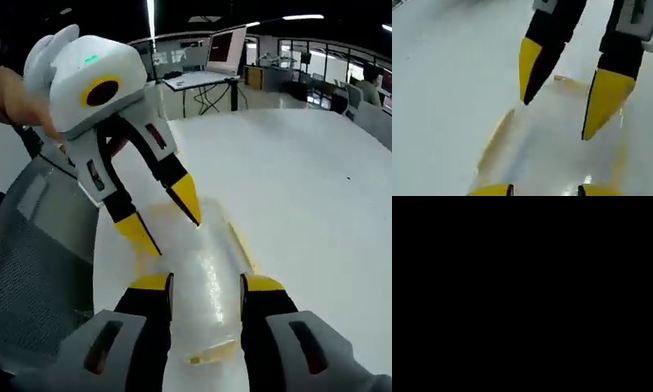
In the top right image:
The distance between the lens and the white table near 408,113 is thirty-two centimetres.
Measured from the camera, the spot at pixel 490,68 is thirty-five centimetres away.
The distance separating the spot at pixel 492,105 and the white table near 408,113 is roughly seventeen centimetres.
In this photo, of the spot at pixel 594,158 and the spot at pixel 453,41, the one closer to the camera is the spot at pixel 594,158.
